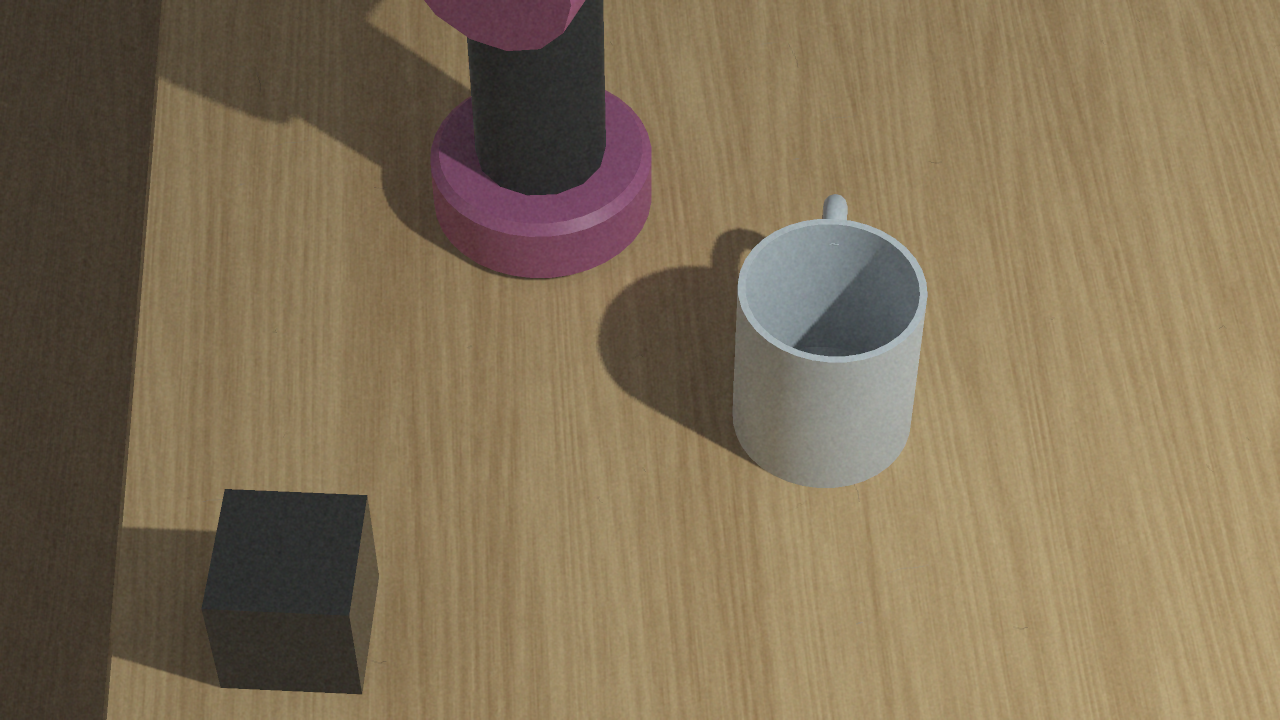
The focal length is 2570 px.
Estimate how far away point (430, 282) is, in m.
1.125
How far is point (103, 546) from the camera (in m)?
1.955
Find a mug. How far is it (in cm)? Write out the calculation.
Position in the image: (827, 312)
Edge pixels: (808, 486), (843, 199)
Size in the image = sqrt((843 - 808)**2 + (486 - 199)**2) = 289 px
Actual size ~ 11.9 cm
Depth = focal length * actual size / size in the image = 2570 * 11.9 / 289 = 105.8 cm
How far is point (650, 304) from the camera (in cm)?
111.7
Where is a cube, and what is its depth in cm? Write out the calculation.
Position in the image: (291, 591)
Edge pixels: (285, 690), (294, 492)
Size in the image = sqrt((294 - 285)**2 + (690 - 492)**2) = 198 px
Actual size ~ 7.7 cm
Depth = focal length * actual size / size in the image = 2570 * 7.7 / 198 = 99.9 cm
